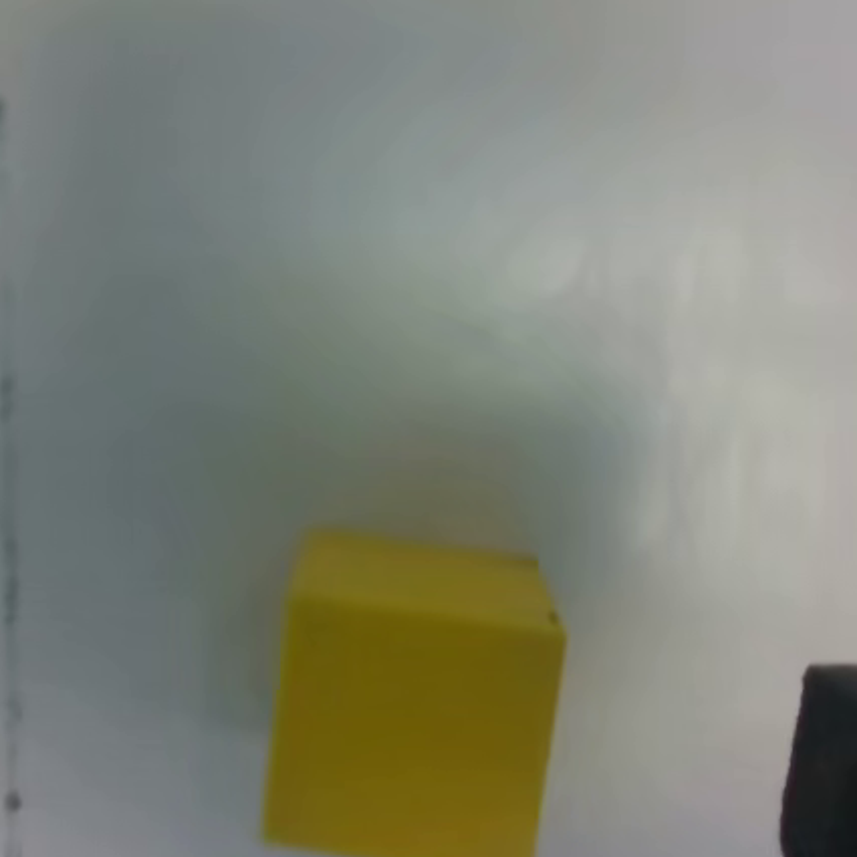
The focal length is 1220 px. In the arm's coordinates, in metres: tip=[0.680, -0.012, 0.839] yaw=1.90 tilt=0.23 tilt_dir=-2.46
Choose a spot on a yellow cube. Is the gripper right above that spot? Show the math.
Yellow cube: pixel (412, 710)
Going straight down, the gripper lands at: (351, 468)
Gap right in the image ≈ 0.010 m
Gap up in the image ≈ -0.029 m
Image right, in the arm's axes = (cos(yaw), sin(yaw)) = (cos(1.90), sin(1.90)) = (-0.323, 0.946)
Image up, in the arm's axes = (-sin(yaw), cos(yaw)) = (-0.946, -0.323)
Move = gap right × image right + gap up × image up = 0.010 × (-0.323, 0.946) + (-0.029) × (-0.946, -0.323) = (0.024, 0.019) m
Target = tip + move = (0.680, -0.012) + (0.024, 0.019) = (0.704, 0.007) m
Distance to move = √(0.024² + 0.019²) = 0.031 m
Lined up (within 0.02 m)? 0.031 ≥ 0.02, so no
